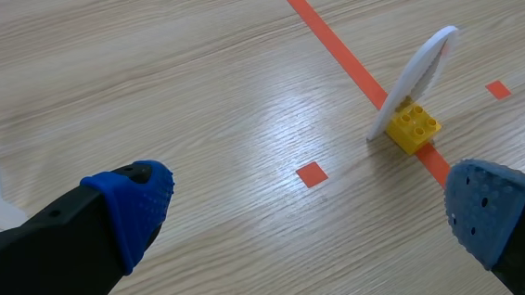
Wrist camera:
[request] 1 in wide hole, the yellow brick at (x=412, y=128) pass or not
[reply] No.
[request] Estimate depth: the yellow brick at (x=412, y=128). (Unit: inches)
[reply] About 12 in.
